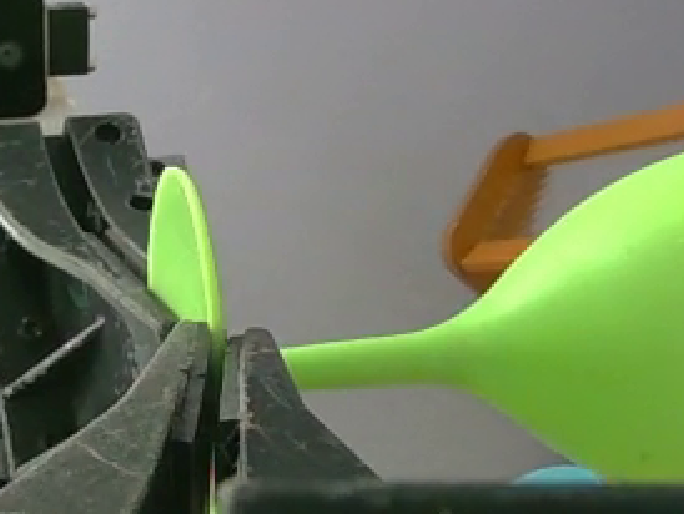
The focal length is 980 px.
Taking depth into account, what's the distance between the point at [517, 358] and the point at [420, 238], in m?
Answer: Roughly 0.658 m.
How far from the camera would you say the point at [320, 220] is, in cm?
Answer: Roughly 80.4 cm.
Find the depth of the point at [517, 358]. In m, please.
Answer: Roughly 0.181 m.
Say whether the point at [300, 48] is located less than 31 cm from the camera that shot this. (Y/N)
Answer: N.
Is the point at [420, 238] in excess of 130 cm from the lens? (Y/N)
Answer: N.
